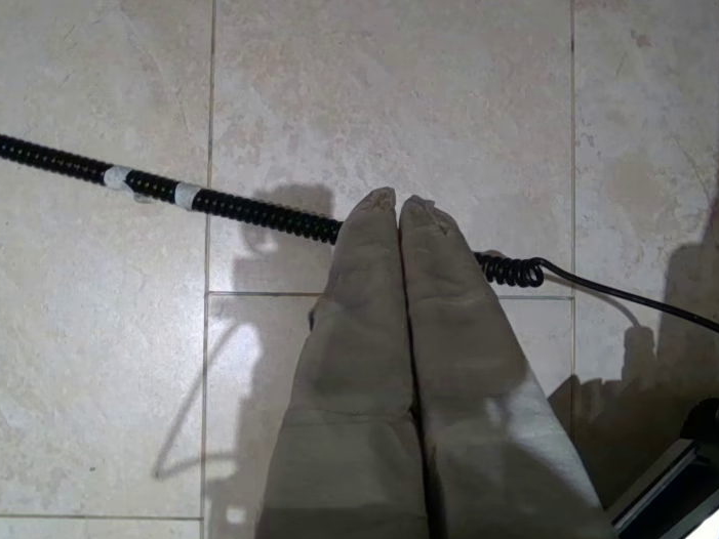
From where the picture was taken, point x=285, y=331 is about 0.606 m away.
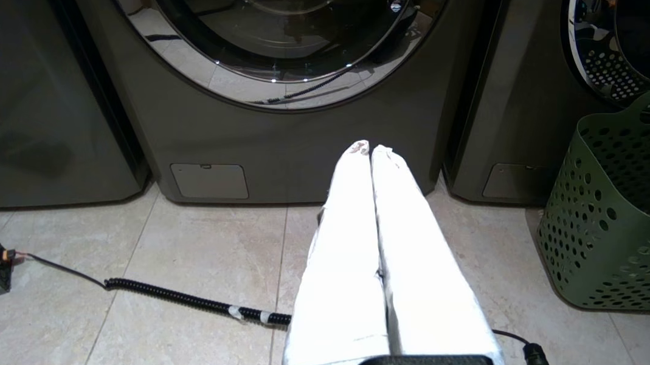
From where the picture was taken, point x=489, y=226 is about 0.927 m away.
